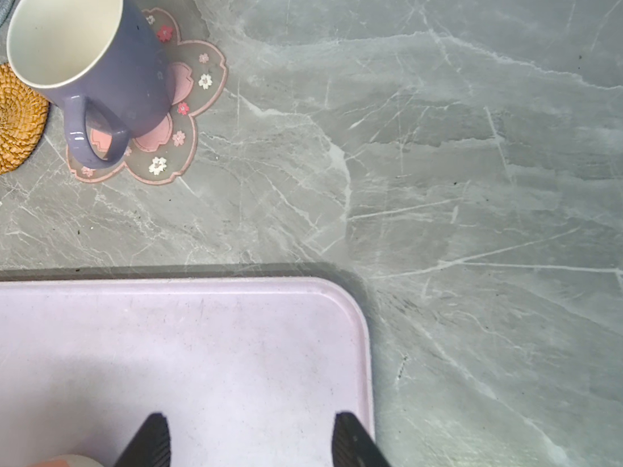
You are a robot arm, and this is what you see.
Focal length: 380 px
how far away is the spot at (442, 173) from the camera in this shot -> ~265 millimeters.
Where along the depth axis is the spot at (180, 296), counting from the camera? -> ~264 millimeters.
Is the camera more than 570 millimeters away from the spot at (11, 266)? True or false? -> False.
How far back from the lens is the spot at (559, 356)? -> ~241 millimeters.
